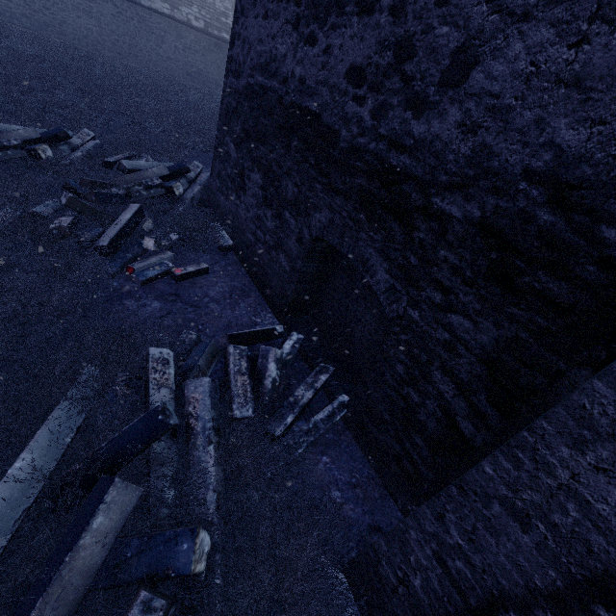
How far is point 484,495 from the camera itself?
1269 mm

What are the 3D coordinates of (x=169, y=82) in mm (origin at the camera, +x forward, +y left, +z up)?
(15227, 6828, 11158)

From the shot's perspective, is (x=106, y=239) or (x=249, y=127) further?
(x=249, y=127)

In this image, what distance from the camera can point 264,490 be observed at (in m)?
2.17

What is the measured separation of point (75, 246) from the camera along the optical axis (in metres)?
3.59

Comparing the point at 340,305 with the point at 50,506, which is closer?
the point at 50,506

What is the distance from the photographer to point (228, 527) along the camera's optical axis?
1.88 metres

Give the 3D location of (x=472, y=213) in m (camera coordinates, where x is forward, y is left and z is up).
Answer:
(1.97, -1.05, 0.61)

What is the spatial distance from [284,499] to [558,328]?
203cm

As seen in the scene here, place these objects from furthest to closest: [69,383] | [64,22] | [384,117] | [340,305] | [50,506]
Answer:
[64,22], [340,305], [384,117], [69,383], [50,506]

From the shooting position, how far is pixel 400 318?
99.0 inches

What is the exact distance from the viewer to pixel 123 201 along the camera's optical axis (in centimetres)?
467

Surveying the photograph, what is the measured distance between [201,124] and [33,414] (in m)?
10.4

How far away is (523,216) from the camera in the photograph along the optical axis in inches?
68.5

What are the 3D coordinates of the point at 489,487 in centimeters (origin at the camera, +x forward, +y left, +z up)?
(125, -74, -73)

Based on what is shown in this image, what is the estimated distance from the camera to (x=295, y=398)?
10.2ft

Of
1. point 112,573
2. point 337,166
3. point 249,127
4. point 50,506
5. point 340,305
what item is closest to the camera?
point 112,573

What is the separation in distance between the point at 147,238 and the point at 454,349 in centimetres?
402

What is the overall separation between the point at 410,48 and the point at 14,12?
23545 millimetres

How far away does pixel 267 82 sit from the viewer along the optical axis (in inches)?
151

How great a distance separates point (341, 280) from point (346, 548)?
254 centimetres

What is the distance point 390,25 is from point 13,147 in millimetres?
5323

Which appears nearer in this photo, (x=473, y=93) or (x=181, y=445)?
(x=473, y=93)
